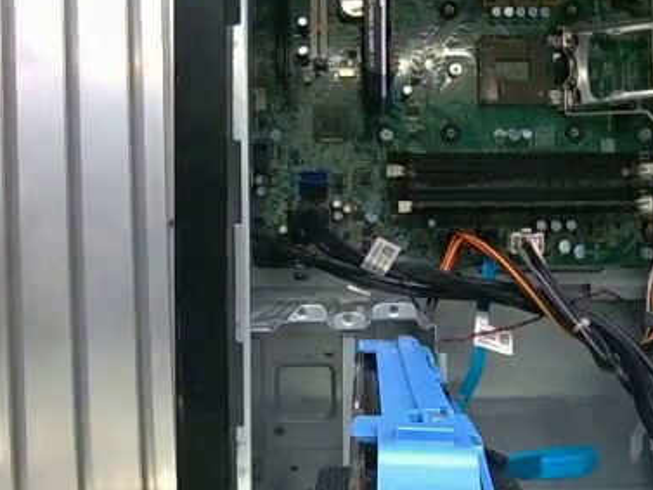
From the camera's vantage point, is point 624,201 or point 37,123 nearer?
point 624,201

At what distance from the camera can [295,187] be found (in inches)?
16.38

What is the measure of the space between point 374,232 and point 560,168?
0.386 feet

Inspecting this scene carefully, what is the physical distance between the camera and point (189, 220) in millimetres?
260

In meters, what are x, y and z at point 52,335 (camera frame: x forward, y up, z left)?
(0.444, -0.057, 0.172)

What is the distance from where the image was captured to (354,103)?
417 mm

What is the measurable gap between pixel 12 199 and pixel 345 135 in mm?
215

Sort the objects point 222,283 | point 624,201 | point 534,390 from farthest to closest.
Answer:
point 534,390 > point 624,201 > point 222,283

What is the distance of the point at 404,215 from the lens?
412 mm

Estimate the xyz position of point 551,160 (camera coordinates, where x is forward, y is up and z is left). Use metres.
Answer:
(0.405, 0.051, -0.135)

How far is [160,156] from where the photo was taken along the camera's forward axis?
443mm

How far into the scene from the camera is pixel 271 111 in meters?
0.418

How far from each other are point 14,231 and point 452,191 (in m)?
0.276

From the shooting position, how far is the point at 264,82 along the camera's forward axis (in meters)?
0.419

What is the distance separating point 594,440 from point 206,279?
0.294 metres

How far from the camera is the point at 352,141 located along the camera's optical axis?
1.368ft

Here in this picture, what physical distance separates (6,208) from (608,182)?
37.4cm

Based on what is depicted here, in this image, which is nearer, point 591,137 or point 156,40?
point 591,137

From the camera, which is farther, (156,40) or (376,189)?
(156,40)

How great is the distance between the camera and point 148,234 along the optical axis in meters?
0.444

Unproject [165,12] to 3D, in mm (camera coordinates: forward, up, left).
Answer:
(448, 150, 104)

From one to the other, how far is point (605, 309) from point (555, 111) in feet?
0.414

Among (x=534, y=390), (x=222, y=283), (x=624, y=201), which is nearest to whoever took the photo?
(x=222, y=283)
